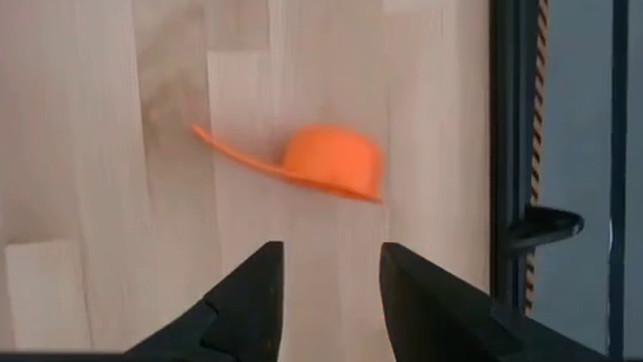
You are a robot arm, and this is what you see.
Question: From the camera, how far is the surface at <37, 105>?
Answer: 11 inches.

Question: I'd like the distance from the camera to the surface at <422, 358>.
Answer: 3 inches.

Question: between the surface at <244, 312> and the surface at <307, 270> which is further from camera
Answer: The surface at <307, 270>.

Question: Tell me how far into the scene the surface at <222, 109> sits, measured from the camera.
Answer: 12 inches.

Question: Estimate the distance between the camera and the surface at <572, 26>.
Answer: 61 inches.

Question: What's the z-distance of the surface at <324, 193> from the camera?
Answer: 13 inches.

